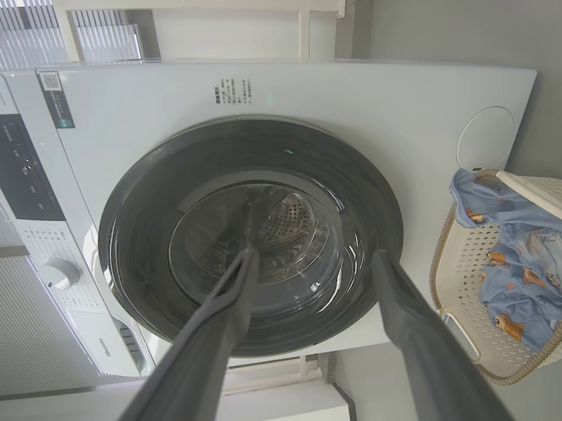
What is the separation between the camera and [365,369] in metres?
1.278

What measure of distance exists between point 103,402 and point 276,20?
208.7cm

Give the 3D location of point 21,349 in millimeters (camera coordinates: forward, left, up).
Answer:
(1486, 1292, -691)

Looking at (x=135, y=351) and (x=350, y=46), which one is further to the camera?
(x=350, y=46)

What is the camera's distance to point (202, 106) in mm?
376

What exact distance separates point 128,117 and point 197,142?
10.2 centimetres

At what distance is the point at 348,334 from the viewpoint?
621mm

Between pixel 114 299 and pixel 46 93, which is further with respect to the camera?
pixel 114 299

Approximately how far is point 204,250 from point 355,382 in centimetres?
130.2

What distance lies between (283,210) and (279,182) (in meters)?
0.104

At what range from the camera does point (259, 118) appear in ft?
1.134

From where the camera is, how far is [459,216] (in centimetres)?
37.4

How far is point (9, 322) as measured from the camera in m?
1.404

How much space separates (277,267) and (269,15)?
3.074 ft

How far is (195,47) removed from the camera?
3.488ft

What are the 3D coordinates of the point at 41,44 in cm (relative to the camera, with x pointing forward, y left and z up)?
(95.6, 77.1, 53.4)

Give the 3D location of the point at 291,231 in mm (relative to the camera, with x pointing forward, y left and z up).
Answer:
(532, -19, -39)

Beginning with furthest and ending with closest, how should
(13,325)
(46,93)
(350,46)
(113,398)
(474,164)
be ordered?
(113,398)
(13,325)
(350,46)
(474,164)
(46,93)

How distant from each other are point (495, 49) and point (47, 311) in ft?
6.240

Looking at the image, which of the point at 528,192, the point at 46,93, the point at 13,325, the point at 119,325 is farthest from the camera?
the point at 13,325

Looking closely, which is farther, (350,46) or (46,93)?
(350,46)

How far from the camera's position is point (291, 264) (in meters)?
0.561

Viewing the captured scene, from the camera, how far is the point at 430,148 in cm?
43.4
